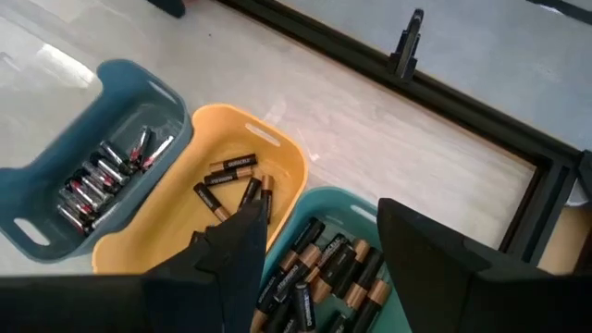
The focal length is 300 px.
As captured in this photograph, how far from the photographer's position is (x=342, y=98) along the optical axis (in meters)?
0.29

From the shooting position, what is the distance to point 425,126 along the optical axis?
28.1 centimetres

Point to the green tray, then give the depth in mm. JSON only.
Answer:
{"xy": [323, 268], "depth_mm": 237}

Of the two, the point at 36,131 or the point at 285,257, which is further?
the point at 36,131

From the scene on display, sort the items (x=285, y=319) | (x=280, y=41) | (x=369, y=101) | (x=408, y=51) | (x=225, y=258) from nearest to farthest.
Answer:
1. (x=225, y=258)
2. (x=285, y=319)
3. (x=408, y=51)
4. (x=369, y=101)
5. (x=280, y=41)

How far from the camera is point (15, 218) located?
229 mm

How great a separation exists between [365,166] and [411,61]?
10.3 cm

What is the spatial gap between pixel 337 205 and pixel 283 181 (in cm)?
5.8

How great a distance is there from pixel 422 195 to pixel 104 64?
29.4 cm

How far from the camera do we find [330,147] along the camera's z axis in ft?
0.92

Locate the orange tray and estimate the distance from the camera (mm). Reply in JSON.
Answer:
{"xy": [231, 180], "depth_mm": 269}

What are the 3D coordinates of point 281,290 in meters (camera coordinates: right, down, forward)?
(-0.010, 0.097, 0.230)

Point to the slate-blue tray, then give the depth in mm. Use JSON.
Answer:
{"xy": [102, 180], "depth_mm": 273}

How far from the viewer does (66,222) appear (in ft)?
0.86

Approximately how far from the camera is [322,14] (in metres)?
0.32

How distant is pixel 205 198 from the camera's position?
0.26m

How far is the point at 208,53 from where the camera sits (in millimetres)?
319

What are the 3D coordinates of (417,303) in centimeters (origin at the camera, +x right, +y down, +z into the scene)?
(3.2, 3.7, 7.9)

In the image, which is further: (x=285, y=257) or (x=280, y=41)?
(x=280, y=41)

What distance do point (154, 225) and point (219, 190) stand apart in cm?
6.1
